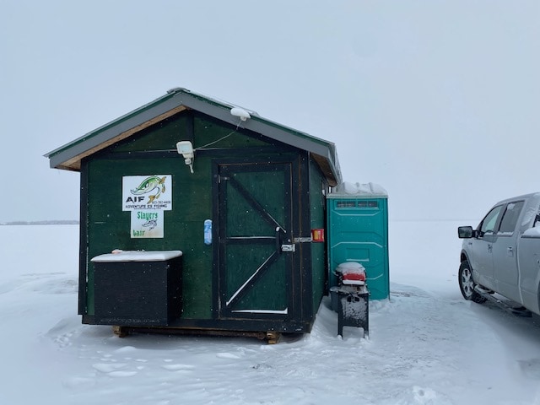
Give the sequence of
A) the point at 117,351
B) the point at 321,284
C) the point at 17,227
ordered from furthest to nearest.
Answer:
1. the point at 17,227
2. the point at 321,284
3. the point at 117,351

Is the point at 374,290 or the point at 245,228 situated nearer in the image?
the point at 245,228

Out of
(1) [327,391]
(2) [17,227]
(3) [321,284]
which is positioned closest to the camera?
(1) [327,391]

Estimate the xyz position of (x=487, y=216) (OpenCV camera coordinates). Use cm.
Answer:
(401, 26, 673)

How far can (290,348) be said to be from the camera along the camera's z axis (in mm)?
4602

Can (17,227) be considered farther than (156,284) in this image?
Yes

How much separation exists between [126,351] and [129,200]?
2.03 m

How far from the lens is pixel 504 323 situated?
5.62 meters

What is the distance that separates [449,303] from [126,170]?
6.33 metres

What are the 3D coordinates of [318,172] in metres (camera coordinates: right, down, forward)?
(0.86, -0.53, 6.43)

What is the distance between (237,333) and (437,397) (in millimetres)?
2636

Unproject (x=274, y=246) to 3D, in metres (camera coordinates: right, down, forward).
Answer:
(0.06, 0.59, 4.89)

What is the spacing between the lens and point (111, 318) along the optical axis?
15.2 ft

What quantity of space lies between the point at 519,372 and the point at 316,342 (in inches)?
86.7

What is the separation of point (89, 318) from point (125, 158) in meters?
2.34

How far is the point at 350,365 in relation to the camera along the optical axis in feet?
13.3

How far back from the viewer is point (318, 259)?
6.34 m

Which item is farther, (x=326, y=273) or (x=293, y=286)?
(x=326, y=273)

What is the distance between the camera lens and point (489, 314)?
6188mm

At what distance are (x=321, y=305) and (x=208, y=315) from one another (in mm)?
2391

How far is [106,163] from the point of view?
17.5 ft

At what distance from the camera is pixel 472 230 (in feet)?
21.4

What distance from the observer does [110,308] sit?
462 cm
